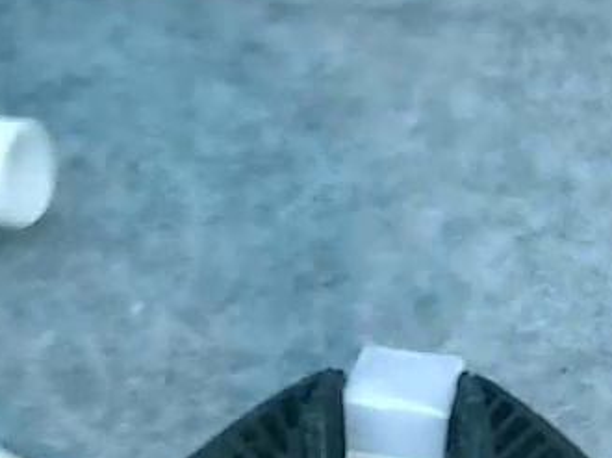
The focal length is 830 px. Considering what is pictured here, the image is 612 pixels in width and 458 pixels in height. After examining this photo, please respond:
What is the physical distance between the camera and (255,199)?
167 mm

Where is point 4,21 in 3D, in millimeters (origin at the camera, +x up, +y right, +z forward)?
(39, -56, 170)

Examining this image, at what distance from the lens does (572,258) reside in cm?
15.6

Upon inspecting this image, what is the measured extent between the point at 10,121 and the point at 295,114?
5.1 cm

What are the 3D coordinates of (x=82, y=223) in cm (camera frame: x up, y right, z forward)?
(0.1, -4.4, 17.5)

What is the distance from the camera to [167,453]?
181 millimetres

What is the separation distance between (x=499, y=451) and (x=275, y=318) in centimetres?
7.2

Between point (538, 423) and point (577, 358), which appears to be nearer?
point (538, 423)

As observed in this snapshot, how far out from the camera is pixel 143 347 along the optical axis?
0.177 meters

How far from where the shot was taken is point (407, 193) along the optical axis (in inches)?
6.32

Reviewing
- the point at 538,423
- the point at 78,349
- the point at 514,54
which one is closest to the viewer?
the point at 538,423

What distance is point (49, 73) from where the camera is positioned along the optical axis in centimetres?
17.0

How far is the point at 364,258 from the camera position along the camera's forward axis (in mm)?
165

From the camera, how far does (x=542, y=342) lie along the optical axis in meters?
0.161

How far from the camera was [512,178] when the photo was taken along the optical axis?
15.6 cm

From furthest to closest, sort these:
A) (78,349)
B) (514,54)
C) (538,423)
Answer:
(78,349)
(514,54)
(538,423)

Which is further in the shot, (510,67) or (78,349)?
(78,349)

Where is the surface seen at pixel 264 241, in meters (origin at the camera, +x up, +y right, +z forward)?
(-0.003, -0.008, 0.168)

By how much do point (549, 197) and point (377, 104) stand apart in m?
0.037

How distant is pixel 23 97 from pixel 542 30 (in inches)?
3.94

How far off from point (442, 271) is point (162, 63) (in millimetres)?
67

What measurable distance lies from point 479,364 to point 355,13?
7.2 centimetres

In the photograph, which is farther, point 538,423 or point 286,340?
point 286,340
